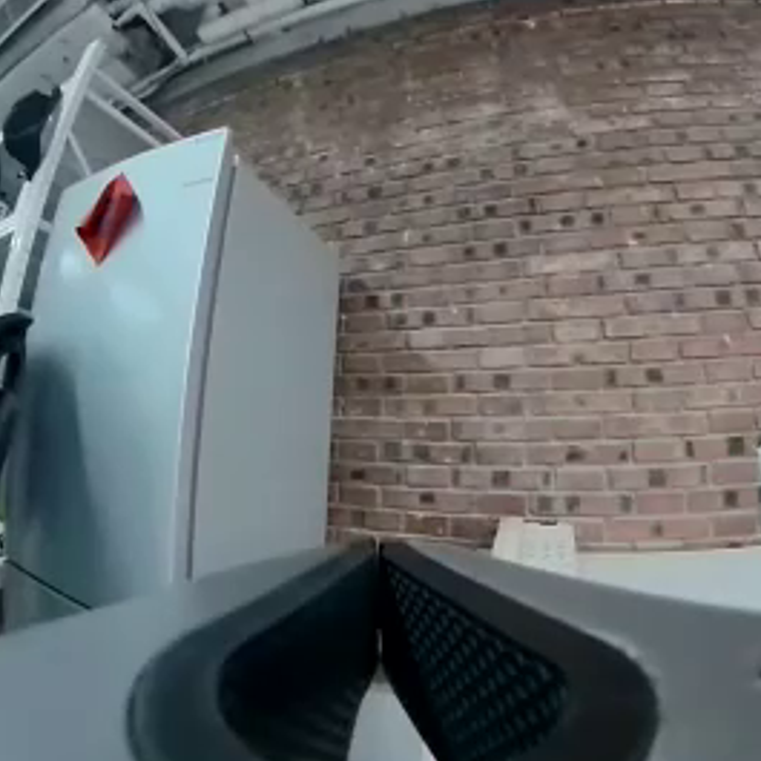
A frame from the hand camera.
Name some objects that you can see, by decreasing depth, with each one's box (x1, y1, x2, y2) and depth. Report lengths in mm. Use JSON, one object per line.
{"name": "red paper", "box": [75, 175, 138, 264], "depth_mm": 713}
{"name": "white refrigerator", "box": [3, 129, 339, 629], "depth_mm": 596}

